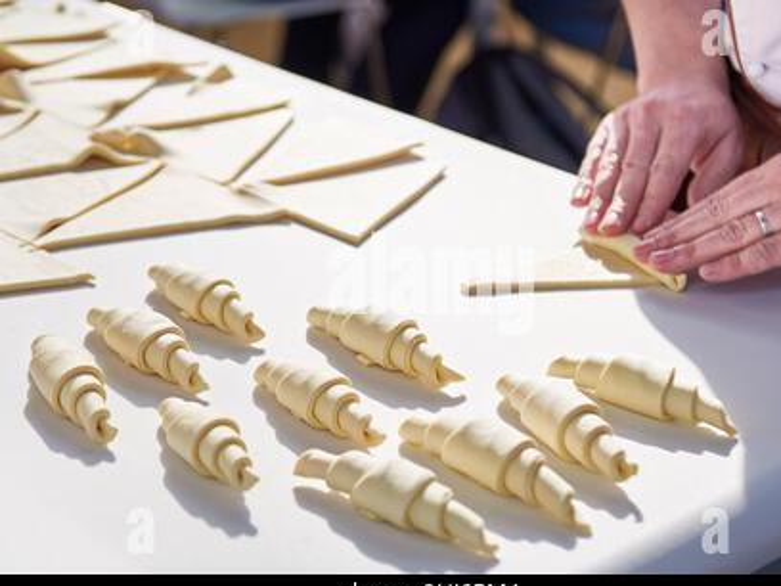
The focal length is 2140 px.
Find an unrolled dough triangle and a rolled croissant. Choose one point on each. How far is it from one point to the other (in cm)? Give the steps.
Unrolled dough triangle: pixel (161, 211), depth ≈ 144.9 cm
Rolled croissant: pixel (399, 495), depth ≈ 112.0 cm
Difference in the image plane ≈ 23.3 cm
Depth difference = 144.9 − 112.0 = 32.9 cm
Straight-line distance = √(difference in the image plane² + depth difference²) = √(23.3² + 32.9²) = 40.3 cm
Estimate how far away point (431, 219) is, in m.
1.452
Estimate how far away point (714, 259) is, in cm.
134.7
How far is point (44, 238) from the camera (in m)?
1.412
